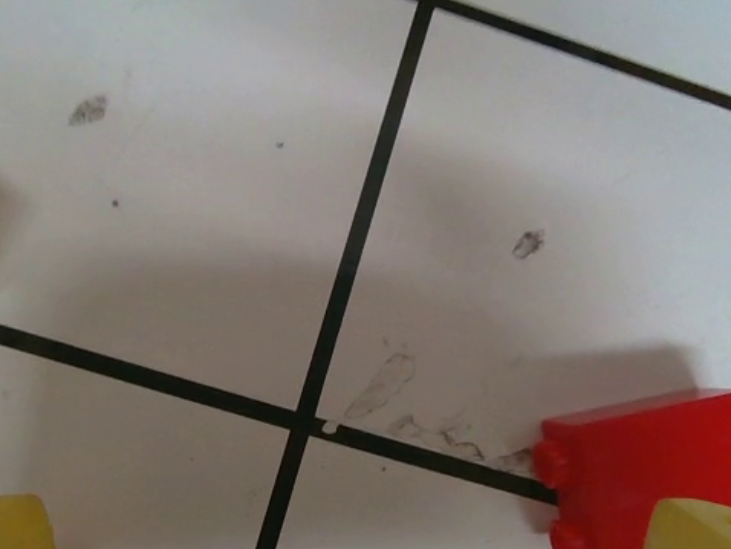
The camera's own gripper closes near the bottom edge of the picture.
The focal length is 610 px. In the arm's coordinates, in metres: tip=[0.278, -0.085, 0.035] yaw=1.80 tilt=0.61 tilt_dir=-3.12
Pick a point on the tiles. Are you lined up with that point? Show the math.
Tiles: at (350, 536)
Going straight down, the gripper lands at: (326, 494)
Gap right in the image ≈ 0.005 m
Gap up in the image ≈ -0.008 m
Image right, in the arm's axes = (cos(yaw), sin(yaw)) = (cos(1.80), sin(1.80)) = (-0.227, 0.974)
Image up, in the arm's axes = (-sin(yaw), cos(yaw)) = (-0.974, -0.227)
Move = gap right × image right + gap up × image up = 0.005 × (-0.227, 0.974) + (-0.008) × (-0.974, -0.227) = (0.007, 0.007) m
New position = tip + move = (0.278, -0.085) + (0.007, 0.007) = (0.285, -0.078) m
Distance to move = √(0.007² + 0.007²) = 0.010 m
Lined up (within 0.02 m)? 0.010 < 0.02, so yes
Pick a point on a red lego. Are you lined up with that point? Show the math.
Red lego: at (656, 465)
Going straight down, the gripper lands at: (326, 494)
Gap right in the image ≈ 0.062 m
Gap up in the image ≈ 0.006 m
Image right, in the arm's axes = (cos(yaw), sin(yaw)) = (cos(1.80), sin(1.80)) = (-0.227, 0.974)
Image up, in the arm's axes = (-sin(yaw), cos(yaw)) = (-0.974, -0.227)
Move = gap right × image right + gap up × image up = 0.062 × (-0.227, 0.974) + 0.006 × (-0.974, -0.227) = (-0.020, 0.059) m
New position = tip + move = (0.278, -0.085) + (-0.020, 0.059) = (0.258, -0.026) m
Distance to move = √((-0.020)² + 0.059²) = 0.062 m
Lined up (within 0.02 m)? 0.062 ≥ 0.02, so no
